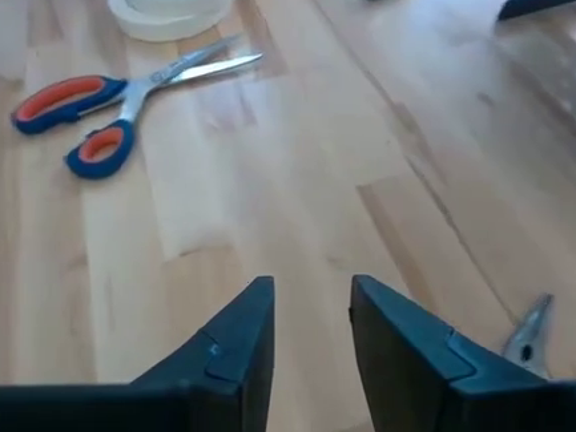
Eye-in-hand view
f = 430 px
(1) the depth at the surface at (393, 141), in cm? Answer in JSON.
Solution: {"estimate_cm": 31.5}
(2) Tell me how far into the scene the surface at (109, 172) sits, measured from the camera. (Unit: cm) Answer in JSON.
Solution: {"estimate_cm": 30.9}
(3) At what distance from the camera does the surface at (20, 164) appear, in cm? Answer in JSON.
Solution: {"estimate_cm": 32.2}
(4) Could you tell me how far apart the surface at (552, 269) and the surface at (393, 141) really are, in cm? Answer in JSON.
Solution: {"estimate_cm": 13.2}
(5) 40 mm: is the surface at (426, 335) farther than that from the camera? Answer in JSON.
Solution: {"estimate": true}
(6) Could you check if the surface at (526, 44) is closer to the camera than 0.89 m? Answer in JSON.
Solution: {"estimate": true}
